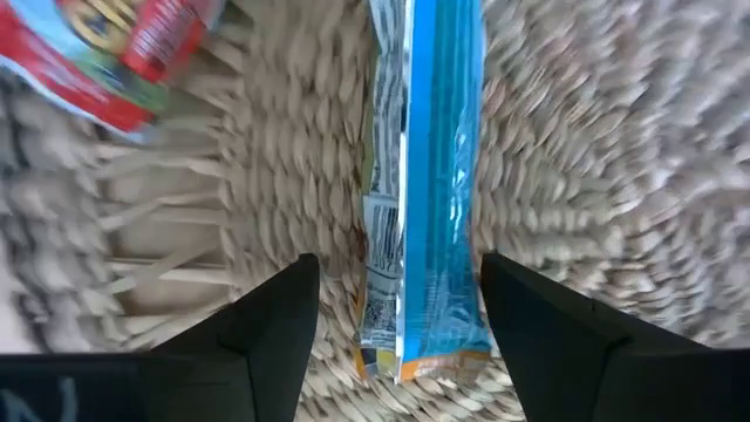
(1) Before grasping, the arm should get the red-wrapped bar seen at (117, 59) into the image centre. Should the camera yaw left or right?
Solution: left
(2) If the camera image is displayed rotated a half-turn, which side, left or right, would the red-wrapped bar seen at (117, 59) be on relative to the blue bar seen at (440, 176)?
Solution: right
